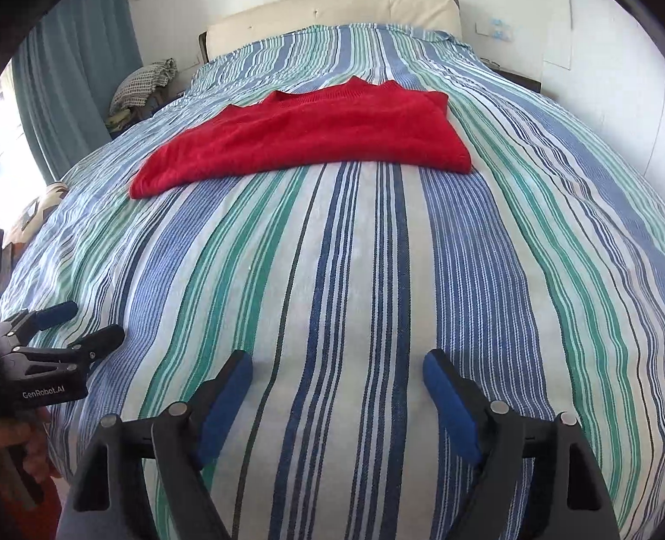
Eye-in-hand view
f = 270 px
**From where this photo was taken, how far away is point (321, 441)? No need to be exact.**
0.08 m

**From where this photo was taken, how far away is point (432, 266)? No need to be exact.**
0.12 m

**From where this photo was taken, how far away is point (465, 172)? No need to be exact.**
0.17 m

